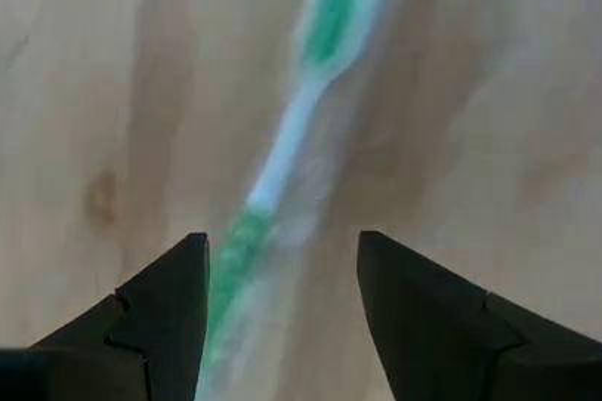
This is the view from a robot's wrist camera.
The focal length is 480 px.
Seen from the wrist camera, the green-bristled toothbrush at [342, 3] is offset from the fingertips by 1.4 centimeters right.
Along the camera's viewing axis, the green-bristled toothbrush at [342, 3] is 10.7 centimeters out.
For the fingers to point right at the green-bristled toothbrush at [342, 3], the wrist-cam view says move up.
